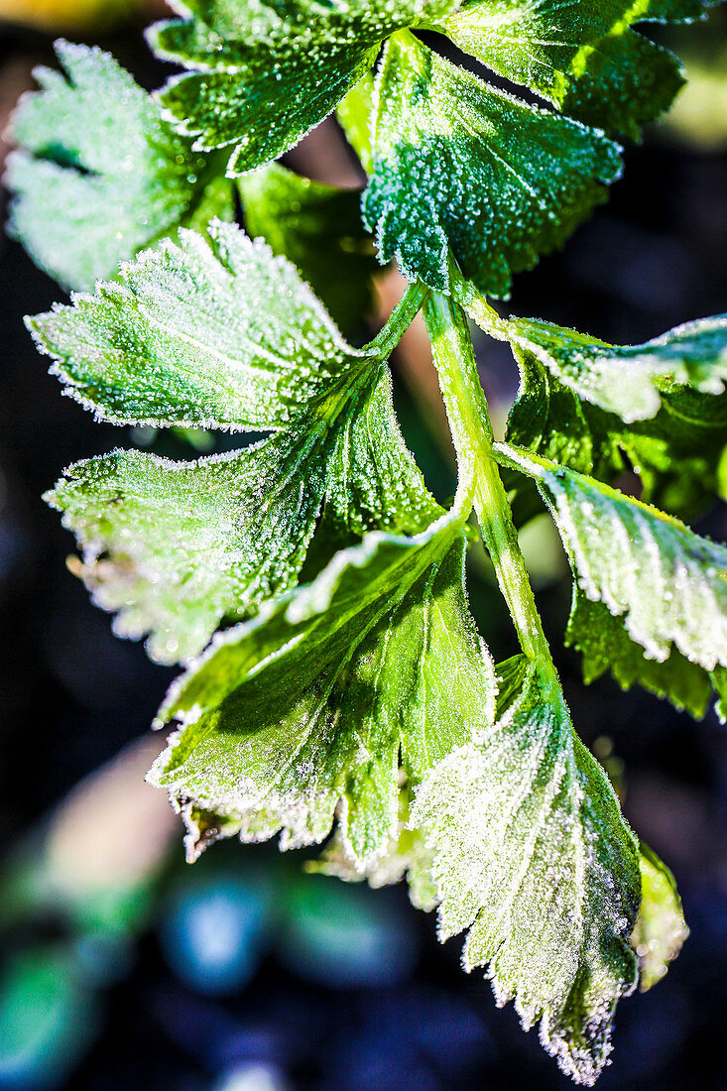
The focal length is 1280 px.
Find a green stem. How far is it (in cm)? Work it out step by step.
Pixel: (484, 467)
Opposite edges: (434, 297), (543, 664)
Apparent size = sqrt((543 - 434)^2 + (664 - 297)^2) = 383 px
Real size: about 4.6 cm
Depth = focal length * real size / apparent size = 1280 * 4.6 / 383 = 15.4 cm
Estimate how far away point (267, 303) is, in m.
0.147
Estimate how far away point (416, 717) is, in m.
0.157
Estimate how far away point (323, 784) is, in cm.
15.7
